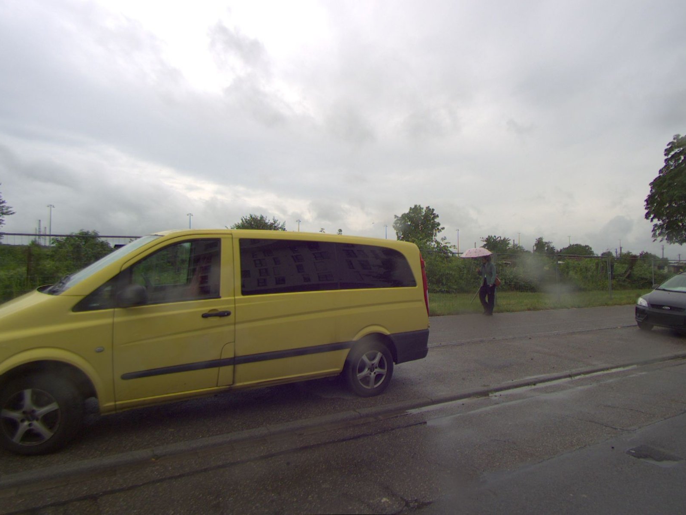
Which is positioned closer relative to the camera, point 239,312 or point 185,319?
point 185,319

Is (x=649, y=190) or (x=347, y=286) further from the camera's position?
(x=649, y=190)

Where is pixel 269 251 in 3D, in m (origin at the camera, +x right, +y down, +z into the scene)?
(-0.78, -0.06, 4.49)

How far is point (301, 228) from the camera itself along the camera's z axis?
4751 millimetres

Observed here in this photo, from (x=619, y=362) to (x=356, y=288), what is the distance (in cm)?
502

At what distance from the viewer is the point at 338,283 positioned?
481 cm

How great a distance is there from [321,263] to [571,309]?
1223cm

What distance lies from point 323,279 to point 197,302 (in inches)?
53.4

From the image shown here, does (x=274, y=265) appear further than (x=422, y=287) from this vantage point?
No

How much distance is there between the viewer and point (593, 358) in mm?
7289

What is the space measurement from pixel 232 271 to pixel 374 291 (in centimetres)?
170

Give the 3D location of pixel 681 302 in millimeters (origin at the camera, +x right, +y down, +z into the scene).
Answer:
(7836, 1001, 9497)

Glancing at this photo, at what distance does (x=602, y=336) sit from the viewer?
9228mm

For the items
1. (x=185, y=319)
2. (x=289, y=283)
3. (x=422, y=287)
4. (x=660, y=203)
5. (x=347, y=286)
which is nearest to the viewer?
(x=185, y=319)

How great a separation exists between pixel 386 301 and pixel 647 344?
21.9 ft

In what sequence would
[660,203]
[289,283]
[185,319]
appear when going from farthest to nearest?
[660,203] → [289,283] → [185,319]

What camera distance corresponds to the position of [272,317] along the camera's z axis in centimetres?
439

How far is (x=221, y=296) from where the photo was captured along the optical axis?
13.7 feet

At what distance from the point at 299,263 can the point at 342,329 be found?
883mm

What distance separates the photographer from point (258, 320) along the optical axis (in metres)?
4.30

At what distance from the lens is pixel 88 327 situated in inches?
142

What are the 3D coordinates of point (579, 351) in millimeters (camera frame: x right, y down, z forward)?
(4389, 1682, 7690)

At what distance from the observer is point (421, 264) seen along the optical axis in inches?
217
